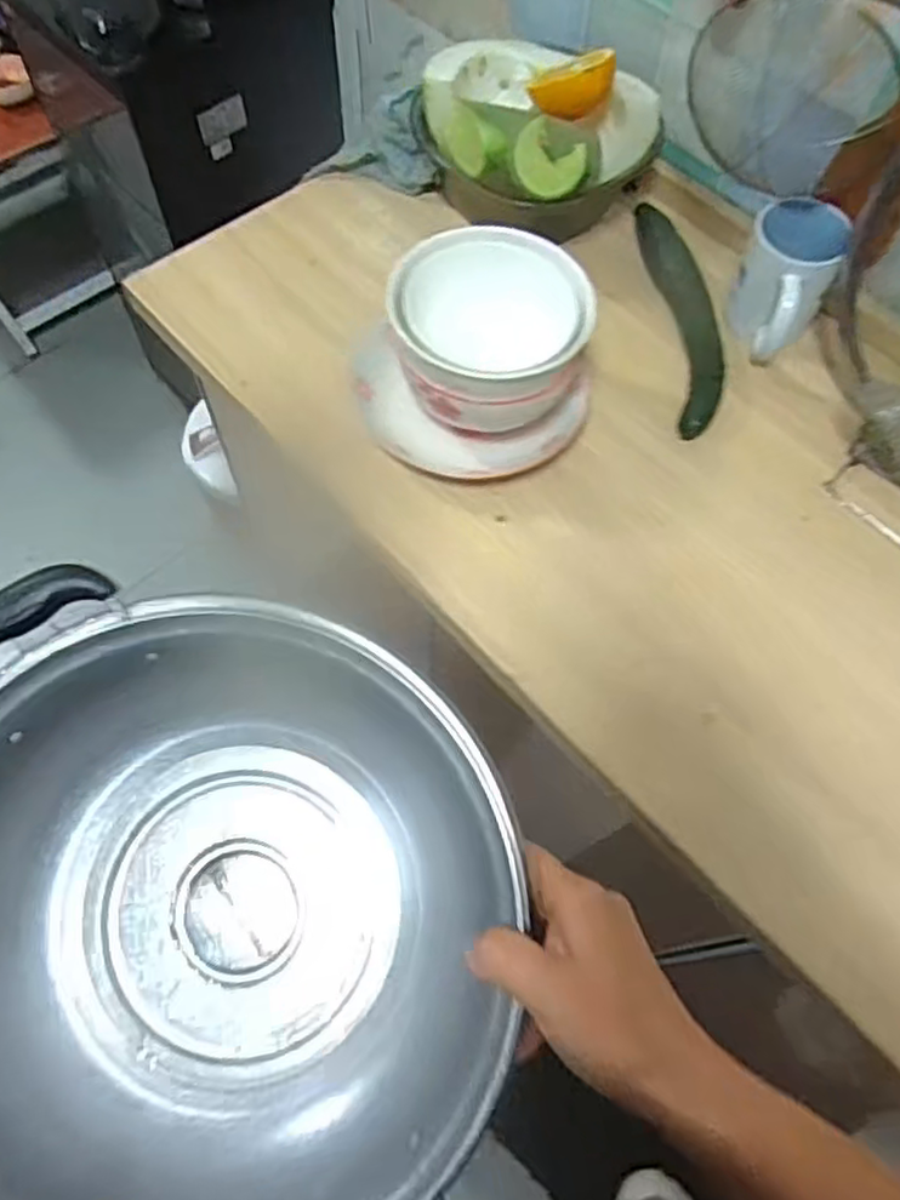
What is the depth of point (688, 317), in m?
0.71
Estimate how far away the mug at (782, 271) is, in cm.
70.5
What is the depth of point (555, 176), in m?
0.70
